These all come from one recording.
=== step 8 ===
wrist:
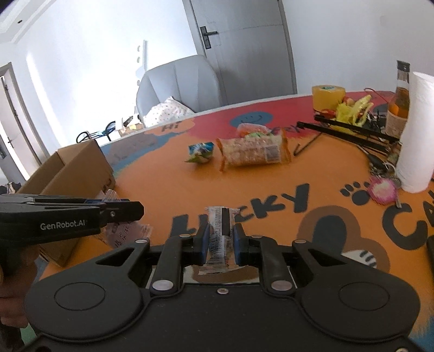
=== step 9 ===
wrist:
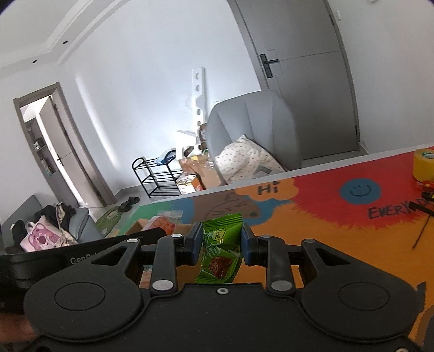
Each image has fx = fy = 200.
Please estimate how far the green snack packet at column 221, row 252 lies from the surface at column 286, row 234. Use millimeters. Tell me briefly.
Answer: Approximately 264 millimetres.
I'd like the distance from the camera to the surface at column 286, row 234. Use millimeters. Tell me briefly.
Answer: Maybe 346 millimetres.
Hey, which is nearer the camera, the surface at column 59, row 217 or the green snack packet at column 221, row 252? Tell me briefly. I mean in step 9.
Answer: Looks like the green snack packet at column 221, row 252.
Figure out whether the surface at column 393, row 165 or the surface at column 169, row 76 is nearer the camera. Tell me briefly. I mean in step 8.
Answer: The surface at column 393, row 165, by the look of it.
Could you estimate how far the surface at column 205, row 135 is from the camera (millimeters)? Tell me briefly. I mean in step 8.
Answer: It's about 430 millimetres away.
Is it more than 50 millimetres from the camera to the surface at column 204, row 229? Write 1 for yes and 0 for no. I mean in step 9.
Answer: 1
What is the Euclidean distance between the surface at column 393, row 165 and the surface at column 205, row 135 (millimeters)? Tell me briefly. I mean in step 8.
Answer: About 363 millimetres apart.
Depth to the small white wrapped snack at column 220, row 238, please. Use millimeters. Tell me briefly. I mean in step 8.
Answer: Its depth is about 134 millimetres.
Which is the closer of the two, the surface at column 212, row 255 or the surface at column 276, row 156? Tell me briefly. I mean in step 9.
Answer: That's the surface at column 212, row 255.
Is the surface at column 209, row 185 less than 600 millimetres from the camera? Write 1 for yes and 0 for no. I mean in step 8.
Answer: 1
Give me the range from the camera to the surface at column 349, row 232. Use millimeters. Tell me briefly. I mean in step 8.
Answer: 175 millimetres, roughly.
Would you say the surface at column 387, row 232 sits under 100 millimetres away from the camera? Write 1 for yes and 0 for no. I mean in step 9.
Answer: 0
